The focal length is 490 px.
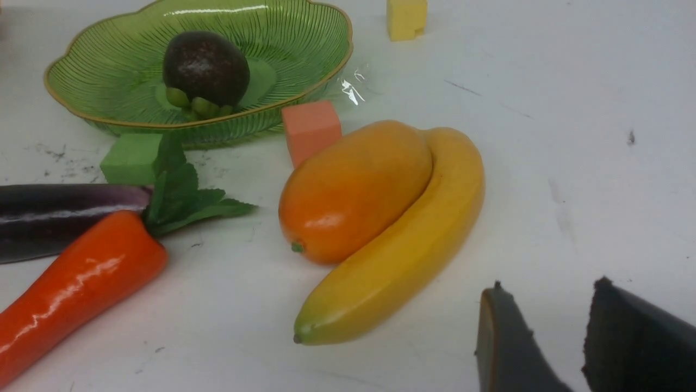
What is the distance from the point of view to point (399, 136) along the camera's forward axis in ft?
0.94

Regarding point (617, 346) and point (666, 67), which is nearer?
point (617, 346)

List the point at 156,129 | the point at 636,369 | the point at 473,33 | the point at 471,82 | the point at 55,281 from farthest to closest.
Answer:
1. the point at 473,33
2. the point at 471,82
3. the point at 156,129
4. the point at 55,281
5. the point at 636,369

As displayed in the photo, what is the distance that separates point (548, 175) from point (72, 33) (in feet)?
1.65

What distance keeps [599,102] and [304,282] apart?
0.27 meters

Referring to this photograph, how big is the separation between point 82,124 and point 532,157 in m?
0.35

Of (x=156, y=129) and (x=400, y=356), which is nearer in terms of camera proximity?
(x=400, y=356)

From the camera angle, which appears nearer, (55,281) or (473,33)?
(55,281)

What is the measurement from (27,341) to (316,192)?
14.8 cm

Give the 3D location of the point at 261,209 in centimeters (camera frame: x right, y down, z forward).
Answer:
(-6.2, 0.3, 31.6)

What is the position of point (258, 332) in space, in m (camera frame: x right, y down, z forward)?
(-0.051, 0.064, 0.249)

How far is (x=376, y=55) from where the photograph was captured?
463 millimetres

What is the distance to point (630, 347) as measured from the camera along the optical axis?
9.4 cm

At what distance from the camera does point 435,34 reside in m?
0.49

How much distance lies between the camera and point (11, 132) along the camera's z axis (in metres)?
0.40

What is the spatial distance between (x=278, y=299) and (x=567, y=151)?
8.77 inches

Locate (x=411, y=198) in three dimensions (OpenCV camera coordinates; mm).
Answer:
(30, -4, 272)

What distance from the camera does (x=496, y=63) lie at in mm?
440

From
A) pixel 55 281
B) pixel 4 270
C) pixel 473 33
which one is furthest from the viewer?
pixel 473 33

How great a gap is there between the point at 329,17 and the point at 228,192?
8.08 inches

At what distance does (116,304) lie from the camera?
0.27 m

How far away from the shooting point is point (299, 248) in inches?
9.74

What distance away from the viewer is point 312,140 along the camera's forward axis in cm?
32.0
